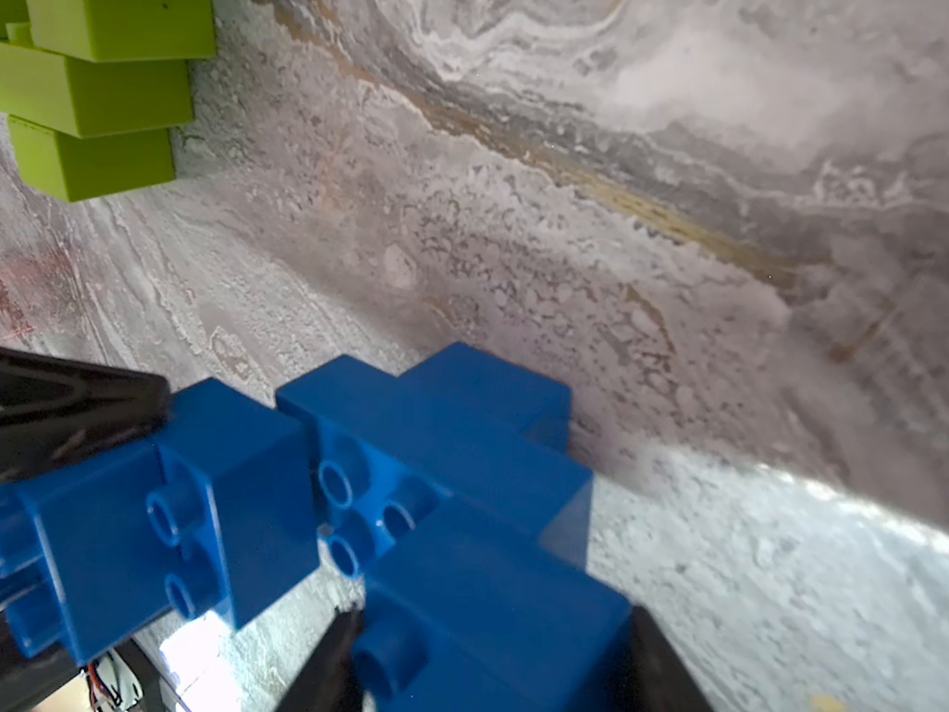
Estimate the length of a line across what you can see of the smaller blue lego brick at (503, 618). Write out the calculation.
True size ≈ 3.5 cm
Edge pixels: (367, 595), (626, 639)
Size in the image = √((626 − 367)² + (639 − 595)²) = 263 px
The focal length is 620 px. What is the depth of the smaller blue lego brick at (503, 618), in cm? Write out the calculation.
Distance = focal length × true size ÷ size in the image = 620 × 3.5 ÷ 263 = 8.3 cm
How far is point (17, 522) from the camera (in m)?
0.100
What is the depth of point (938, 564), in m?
0.097
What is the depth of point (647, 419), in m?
0.121
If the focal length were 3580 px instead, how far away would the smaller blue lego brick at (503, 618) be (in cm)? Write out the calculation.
Distance = focal length × true size ÷ size in the image = 3580 × 3.5 ÷ 263 = 47.6 cm
